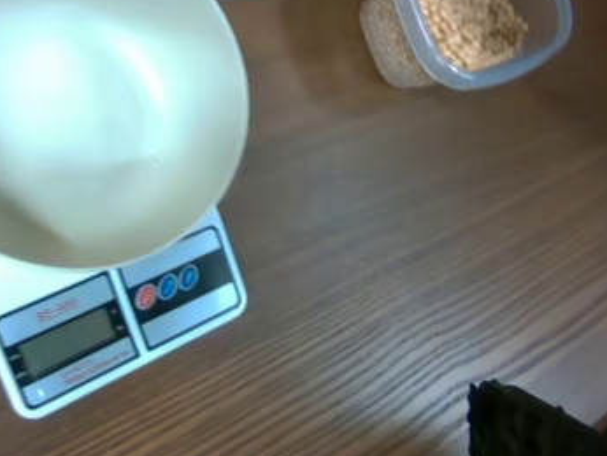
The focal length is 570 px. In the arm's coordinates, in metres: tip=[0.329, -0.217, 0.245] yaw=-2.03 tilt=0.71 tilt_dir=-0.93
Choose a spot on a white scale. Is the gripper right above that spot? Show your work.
White scale: pixel (76, 327)
Going straight down, the gripper lands at: (60, 331)
Error right in the image ≈ 0.009 m
Error up in the image ≈ 0.003 m
Image right, in the arm's axes = (cos(yaw), sin(yaw)) = (cos(-2.03), sin(-2.03)) = (-0.443, -0.896)
Image up, in the arm's axes = (-sin(yaw), cos(yaw)) = (0.896, -0.443)
Move = error right * image right + error up * image up = 0.009 * (-0.443, -0.896) + 0.003 * (0.896, -0.443) = (-0.001, -0.009) m
Target = tip + move = (0.329, -0.217) + (-0.001, -0.009) = (0.328, -0.226) m
Distance to move = sqrt((-0.001)^2 + (-0.009)^2) = 0.009 m
Lined up (within 0.02 m)? 0.009 < 0.02, so yes
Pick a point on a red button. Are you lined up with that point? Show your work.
Red button: pixel (146, 293)
Going straight down, the gripper lands at: (60, 331)
Error right in the image ≈ 0.048 m
Error up in the image ≈ 0.022 m
Image right, in the arm's axes = (cos(yaw), sin(yaw)) = (cos(-2.03), sin(-2.03)) = (-0.443, -0.896)
Image up, in the arm's axes = (-sin(yaw), cos(yaw)) = (0.896, -0.443)
Move = error right * image right + error up * image up = 0.048 * (-0.443, -0.896) + 0.022 * (0.896, -0.443) = (-0.002, -0.053) m
Target = tip + move = (0.329, -0.217) + (-0.002, -0.053) = (0.327, -0.270) m
Distance to move = sqrt((-0.002)^2 + (-0.053)^2) = 0.053 m
Lined up (within 0.02 m)? 0.053 >= 0.02, so no
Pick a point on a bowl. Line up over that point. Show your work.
Bowl: pixel (53, 72)
Going straight down, the gripper lands at: (60, 331)
Error right in the image ≈ -0.014 m
Error up in the image ≈ 0.139 m
Image right, in the arm's axes = (cos(yaw), sin(yaw)) = (cos(-2.03), sin(-2.03)) = (-0.443, -0.896)
Image up, in the arm's axes = (-sin(yaw), cos(yaw)) = (0.896, -0.443)
Move = error right * image right + error up * image up = -0.014 * (-0.443, -0.896) + 0.139 * (0.896, -0.443) = (0.131, -0.049) m
Target = tip + move = (0.329, -0.217) + (0.131, -0.049) = (0.460, -0.266) m
Distance to move = sqrt(0.131^2 + (-0.049)^2) = 0.140 m
Lined up to begin with (within 0.02 m)? 0.140 >= 0.02, so no
